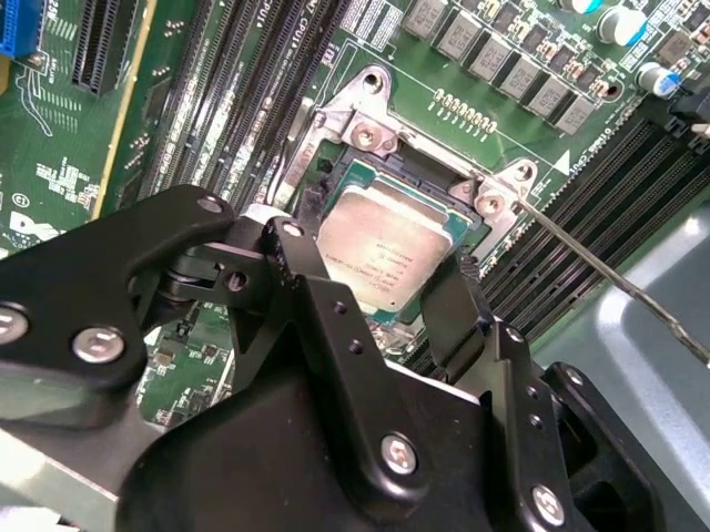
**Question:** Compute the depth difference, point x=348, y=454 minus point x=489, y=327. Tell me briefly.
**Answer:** About -60 mm.

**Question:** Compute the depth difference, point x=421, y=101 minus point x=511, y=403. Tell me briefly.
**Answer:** About 39 mm.

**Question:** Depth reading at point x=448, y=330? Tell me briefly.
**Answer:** Roughly 133 mm from the viewpoint.

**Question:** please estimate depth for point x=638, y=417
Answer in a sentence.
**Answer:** The camera is 142 mm from point x=638, y=417.

